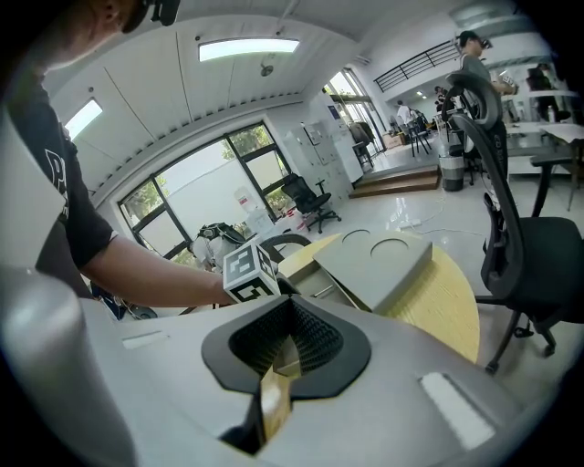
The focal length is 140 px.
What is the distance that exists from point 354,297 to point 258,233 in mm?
2292

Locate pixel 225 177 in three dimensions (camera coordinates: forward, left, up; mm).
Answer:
(2535, 1340, 1036)

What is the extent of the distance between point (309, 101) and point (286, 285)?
13.982 ft

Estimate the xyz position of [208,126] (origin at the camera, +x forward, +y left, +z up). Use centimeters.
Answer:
(194.9, 153.1, 187.3)

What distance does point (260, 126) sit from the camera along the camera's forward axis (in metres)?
2.708

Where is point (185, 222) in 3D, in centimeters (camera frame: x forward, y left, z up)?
(223.5, 201.8, 12.5)

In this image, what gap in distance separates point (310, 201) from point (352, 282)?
2.372 metres

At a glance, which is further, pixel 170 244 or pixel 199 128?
pixel 170 244

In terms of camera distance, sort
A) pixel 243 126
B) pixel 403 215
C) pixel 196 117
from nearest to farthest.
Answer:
pixel 403 215 → pixel 196 117 → pixel 243 126

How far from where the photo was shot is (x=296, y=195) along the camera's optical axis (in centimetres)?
250.8

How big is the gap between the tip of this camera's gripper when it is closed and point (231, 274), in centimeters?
12.2

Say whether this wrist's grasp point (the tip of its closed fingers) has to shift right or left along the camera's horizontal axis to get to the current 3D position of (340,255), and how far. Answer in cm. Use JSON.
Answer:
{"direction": "right", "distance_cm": 13.0}

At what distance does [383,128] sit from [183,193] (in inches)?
299.14

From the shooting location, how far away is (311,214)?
2.667m

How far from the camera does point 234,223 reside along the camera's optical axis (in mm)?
2669

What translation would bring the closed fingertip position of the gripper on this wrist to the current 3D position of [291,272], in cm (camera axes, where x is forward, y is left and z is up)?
(37.7, -0.4, -10.4)

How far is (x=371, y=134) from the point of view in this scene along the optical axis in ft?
11.535

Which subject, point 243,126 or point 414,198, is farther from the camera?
point 243,126

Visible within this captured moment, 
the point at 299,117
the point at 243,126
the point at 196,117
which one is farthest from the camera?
the point at 299,117

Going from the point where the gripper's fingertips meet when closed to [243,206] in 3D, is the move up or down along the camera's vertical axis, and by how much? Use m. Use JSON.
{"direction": "up", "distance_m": 0.436}

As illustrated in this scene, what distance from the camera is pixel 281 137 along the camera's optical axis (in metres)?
2.652

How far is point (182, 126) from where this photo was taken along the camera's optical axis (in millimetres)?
1701

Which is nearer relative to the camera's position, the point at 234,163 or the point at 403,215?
the point at 403,215

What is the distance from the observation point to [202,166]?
2.306 metres

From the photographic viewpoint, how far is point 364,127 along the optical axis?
137.07 inches

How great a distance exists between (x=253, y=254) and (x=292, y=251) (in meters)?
2.051

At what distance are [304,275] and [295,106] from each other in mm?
3881
